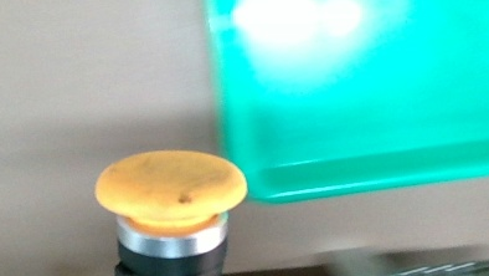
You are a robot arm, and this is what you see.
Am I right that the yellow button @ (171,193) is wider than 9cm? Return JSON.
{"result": false}
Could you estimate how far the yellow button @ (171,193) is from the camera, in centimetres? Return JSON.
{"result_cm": 12.4}
